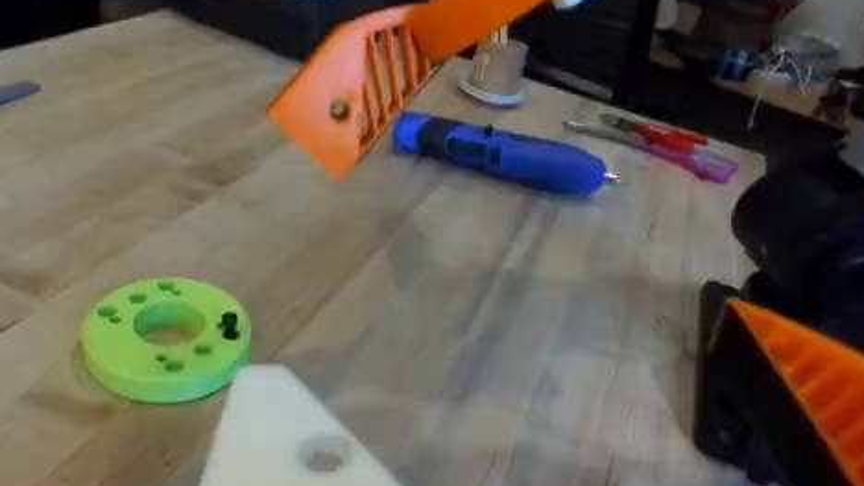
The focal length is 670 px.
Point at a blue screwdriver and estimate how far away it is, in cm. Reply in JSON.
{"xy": [547, 165], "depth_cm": 63.3}
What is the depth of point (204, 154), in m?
0.584
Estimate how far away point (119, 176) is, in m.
0.530
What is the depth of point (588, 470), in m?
0.378
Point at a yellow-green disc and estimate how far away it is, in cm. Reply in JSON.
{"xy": [165, 331], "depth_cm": 39.6}
